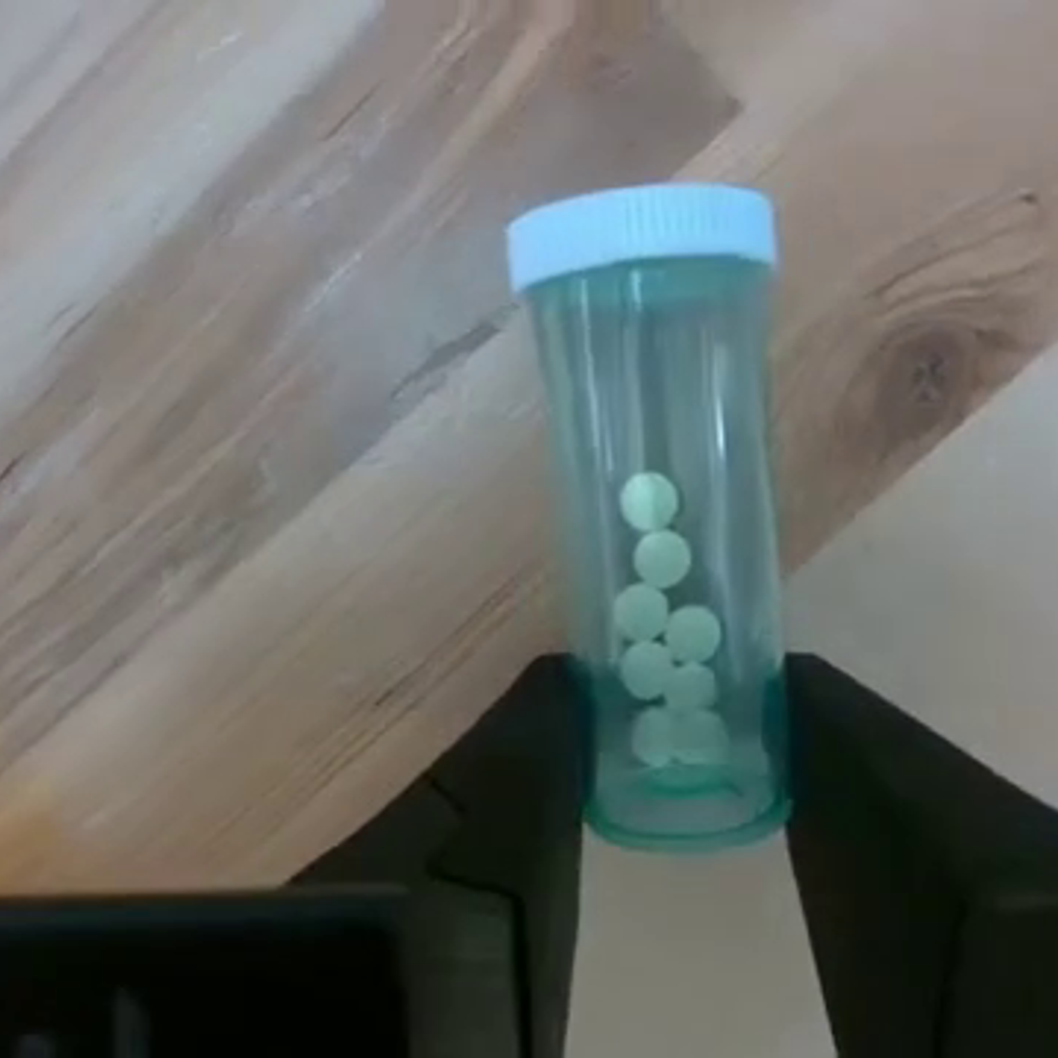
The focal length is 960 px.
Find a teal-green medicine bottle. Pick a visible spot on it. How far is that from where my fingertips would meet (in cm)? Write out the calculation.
Where the fingertips would meet: pixel (671, 704), depth ≈ 11.0 cm
Teal-green medicine bottle: pixel (642, 263), depth ≈ 9.0 cm
Forward = object depth - fingertip depth = 9.0 - 11.0 = -2.0 cm
Right of the fingertips ≈ -0.4 cm
Down from the fingertips ≈ -4.5 cm
Straight-line distance = √(forward² + right² + down²) = √((-2.0)² + (-0.4)² + (-4.5)²) = 4.9 cm
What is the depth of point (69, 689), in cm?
11.2
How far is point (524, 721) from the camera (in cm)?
8.7
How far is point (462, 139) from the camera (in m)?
0.110
